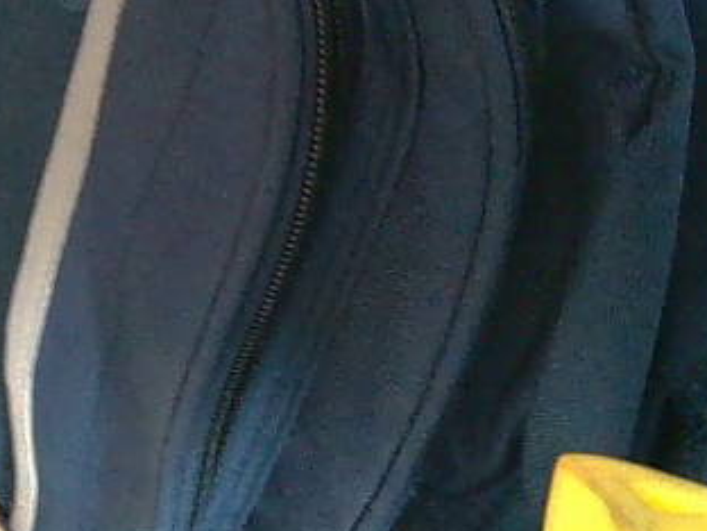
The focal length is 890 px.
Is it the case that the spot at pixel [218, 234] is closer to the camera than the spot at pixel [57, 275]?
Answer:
Yes
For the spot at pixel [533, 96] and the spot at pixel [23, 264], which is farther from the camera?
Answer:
The spot at pixel [23, 264]
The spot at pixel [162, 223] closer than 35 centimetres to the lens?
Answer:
Yes
